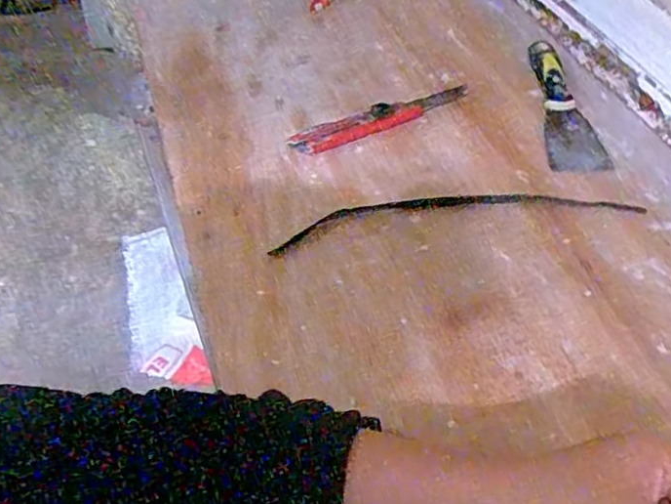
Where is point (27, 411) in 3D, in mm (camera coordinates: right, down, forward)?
(-164, 85, 346)

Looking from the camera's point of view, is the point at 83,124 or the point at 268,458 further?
the point at 83,124

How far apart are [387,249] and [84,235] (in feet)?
4.408

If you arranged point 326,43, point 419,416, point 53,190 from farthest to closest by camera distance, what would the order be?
point 53,190
point 326,43
point 419,416

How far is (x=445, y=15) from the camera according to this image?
0.760m

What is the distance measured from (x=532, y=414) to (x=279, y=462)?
17.2 cm

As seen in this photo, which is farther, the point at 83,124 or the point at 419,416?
the point at 83,124

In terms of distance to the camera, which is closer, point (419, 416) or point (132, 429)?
point (132, 429)

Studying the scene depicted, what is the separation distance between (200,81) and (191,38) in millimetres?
70

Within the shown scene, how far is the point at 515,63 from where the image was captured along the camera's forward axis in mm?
683

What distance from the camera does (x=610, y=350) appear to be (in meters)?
0.456

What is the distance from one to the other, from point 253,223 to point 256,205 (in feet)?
0.069

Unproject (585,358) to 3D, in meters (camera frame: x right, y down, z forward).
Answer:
(0.181, 0.077, 0.452)

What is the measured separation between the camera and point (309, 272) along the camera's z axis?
503 mm

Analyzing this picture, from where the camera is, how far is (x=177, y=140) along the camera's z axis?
24.63 inches

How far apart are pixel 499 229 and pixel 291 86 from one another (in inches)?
10.55

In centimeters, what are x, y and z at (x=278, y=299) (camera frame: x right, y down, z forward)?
(-4.4, 3.6, 49.0)

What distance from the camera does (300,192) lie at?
566mm

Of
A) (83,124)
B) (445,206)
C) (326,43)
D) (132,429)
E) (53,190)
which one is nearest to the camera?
(132,429)

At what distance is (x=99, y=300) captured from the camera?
1.501 metres

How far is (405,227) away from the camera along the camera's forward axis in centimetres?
53.5

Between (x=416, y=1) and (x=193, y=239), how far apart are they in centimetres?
44.3

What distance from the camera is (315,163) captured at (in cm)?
59.0
